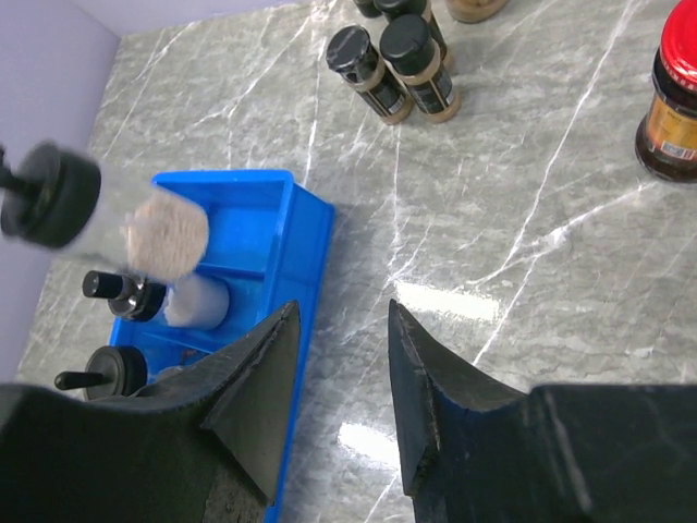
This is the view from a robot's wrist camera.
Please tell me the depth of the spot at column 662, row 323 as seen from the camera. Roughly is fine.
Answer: 12 inches, roughly.
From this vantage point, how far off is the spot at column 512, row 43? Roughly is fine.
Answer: I'd estimate 16 inches.
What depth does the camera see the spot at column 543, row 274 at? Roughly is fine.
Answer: I'd estimate 14 inches.
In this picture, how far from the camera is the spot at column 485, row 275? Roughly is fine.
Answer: It's roughly 14 inches from the lens.
